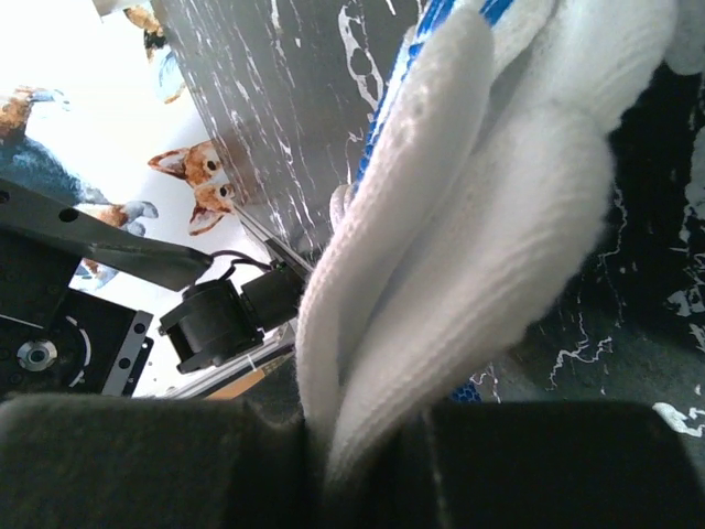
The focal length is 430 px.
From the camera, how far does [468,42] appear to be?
65 millimetres

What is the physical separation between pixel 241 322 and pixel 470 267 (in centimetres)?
42.7

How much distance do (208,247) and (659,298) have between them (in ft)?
2.449

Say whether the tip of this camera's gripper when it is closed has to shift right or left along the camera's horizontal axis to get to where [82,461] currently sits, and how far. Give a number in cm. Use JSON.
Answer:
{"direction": "left", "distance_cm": 1.7}

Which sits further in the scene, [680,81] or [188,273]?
[188,273]

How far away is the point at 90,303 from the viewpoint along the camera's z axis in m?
0.235

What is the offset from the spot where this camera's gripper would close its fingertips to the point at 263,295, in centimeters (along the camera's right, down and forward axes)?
(-9.7, 1.0, 33.0)

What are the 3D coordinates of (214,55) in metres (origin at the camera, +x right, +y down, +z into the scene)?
(-0.127, -0.195, 0.392)

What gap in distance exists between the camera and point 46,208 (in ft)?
0.674

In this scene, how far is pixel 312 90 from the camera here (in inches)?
9.21

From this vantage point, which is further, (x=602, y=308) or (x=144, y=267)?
(x=144, y=267)

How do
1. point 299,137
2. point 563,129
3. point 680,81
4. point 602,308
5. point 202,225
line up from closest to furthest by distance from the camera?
point 563,129
point 680,81
point 602,308
point 299,137
point 202,225

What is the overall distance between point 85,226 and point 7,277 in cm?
4.9

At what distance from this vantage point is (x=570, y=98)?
0.223ft

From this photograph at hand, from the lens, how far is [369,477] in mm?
54

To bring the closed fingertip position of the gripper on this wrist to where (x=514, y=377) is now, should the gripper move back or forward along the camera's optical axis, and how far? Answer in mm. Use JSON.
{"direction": "forward", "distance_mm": 36}

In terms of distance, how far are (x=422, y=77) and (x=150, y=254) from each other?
6.35 inches

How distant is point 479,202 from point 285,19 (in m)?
0.202

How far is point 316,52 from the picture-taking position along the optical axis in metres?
0.207

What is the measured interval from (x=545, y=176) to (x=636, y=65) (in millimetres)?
27

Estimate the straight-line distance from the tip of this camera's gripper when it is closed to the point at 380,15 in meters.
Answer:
0.109

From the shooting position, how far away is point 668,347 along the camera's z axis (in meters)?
0.110

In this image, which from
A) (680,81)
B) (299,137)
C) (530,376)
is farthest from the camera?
(299,137)

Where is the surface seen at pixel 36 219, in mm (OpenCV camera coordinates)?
(-150, -23, 202)

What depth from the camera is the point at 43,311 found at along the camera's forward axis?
0.213 m

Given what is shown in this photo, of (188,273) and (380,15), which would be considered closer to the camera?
(380,15)

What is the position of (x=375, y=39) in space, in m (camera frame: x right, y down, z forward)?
(0.008, -0.086, 0.160)
